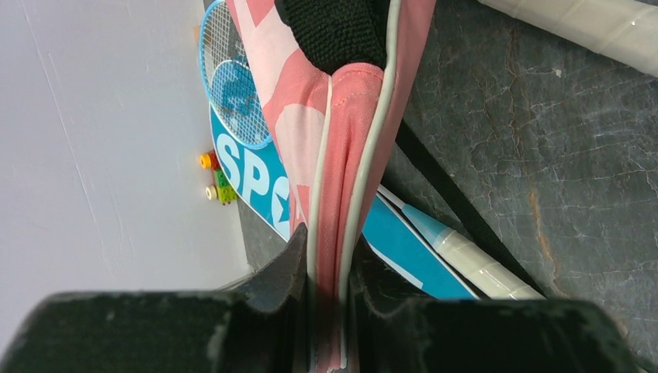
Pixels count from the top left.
- depth check: the point at (x=67, y=67) vs the point at (x=487, y=20), which is farther
- The point at (x=67, y=67) is more distant.
- depth check: the point at (x=526, y=127) vs the point at (x=12, y=172), which is farther
- The point at (x=12, y=172) is more distant.
- depth check: the point at (x=176, y=332) vs the point at (x=94, y=265), which is farther
- The point at (x=94, y=265) is more distant.
- From the camera, how far is the point at (x=275, y=229)?
- Estimated at 21.0in.
